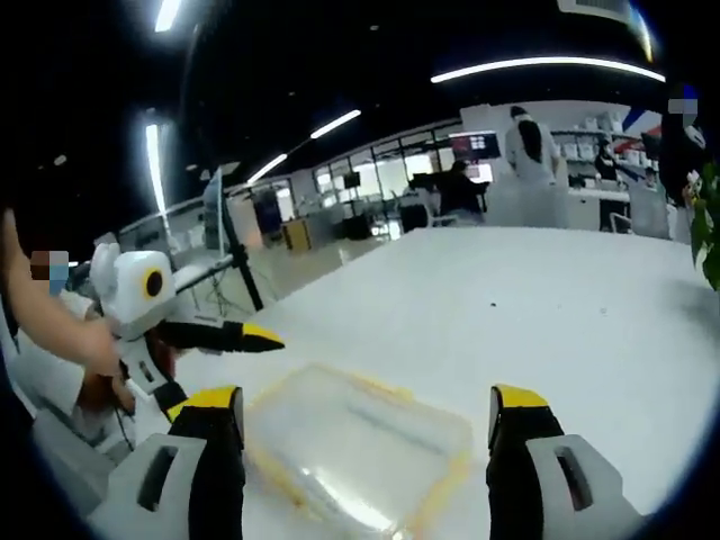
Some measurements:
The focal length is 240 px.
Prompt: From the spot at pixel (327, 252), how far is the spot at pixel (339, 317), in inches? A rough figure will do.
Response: 159 inches

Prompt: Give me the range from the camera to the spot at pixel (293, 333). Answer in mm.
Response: 438 millimeters

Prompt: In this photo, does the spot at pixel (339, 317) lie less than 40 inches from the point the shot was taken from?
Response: Yes

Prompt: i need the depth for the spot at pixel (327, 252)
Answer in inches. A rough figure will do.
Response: 174 inches

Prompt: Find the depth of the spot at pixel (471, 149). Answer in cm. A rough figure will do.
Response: 256 centimeters

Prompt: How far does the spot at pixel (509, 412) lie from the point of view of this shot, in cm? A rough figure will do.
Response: 7 centimeters

